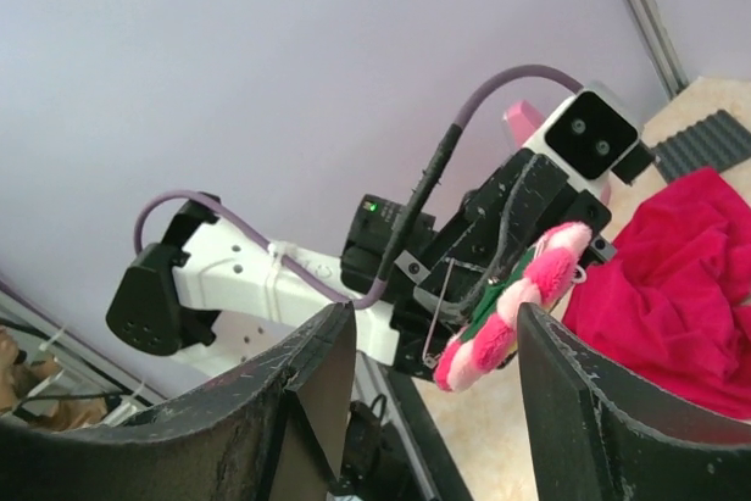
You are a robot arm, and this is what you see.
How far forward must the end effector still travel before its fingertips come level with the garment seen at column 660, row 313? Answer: About 19.8 cm, forward only.
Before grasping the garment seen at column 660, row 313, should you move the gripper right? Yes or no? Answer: yes
